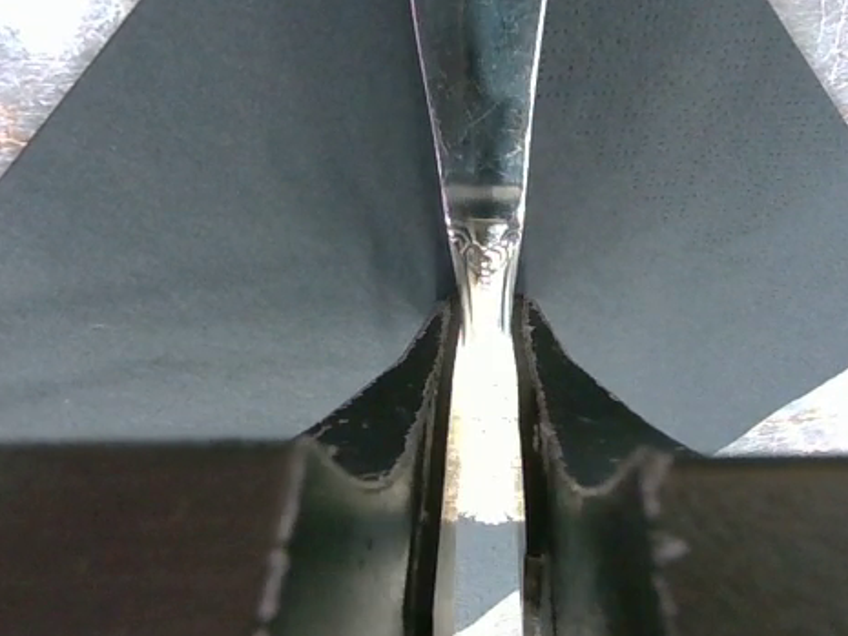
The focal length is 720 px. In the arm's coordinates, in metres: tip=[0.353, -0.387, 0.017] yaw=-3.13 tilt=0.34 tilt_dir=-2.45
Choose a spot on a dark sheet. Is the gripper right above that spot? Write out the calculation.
Dark sheet: pixel (203, 257)
Where the gripper would land: (487, 318)
Gap right in the picture ≈ -0.051 m
Gap up in the picture ≈ 0.026 m
Picture right, in the arm's axes = (cos(yaw), sin(yaw)) = (cos(-3.13), sin(-3.13)) = (-1.000, -0.012)
Picture up, in the arm's axes = (-sin(yaw), cos(yaw)) = (0.012, -1.000)
Move = gap right × picture right + gap up × picture up = -0.051 × (-1.000, -0.012) + 0.026 × (0.012, -1.000) = (0.051, -0.025) m
Target = tip + move = (0.353, -0.387) + (0.051, -0.025) = (0.404, -0.412) m
Length of the move = √(0.051² + (-0.025)²) = 0.057 m
Lined up (within 0.02 m)? 0.057 ≥ 0.02, so no
